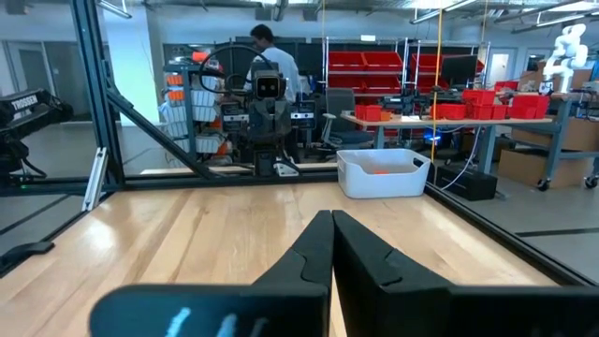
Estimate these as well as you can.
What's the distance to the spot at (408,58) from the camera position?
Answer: Approximately 4.40 m
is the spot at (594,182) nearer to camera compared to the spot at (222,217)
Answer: No
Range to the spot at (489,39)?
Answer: Approximately 4.73 m
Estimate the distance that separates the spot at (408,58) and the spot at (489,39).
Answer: Approximately 1.51 m
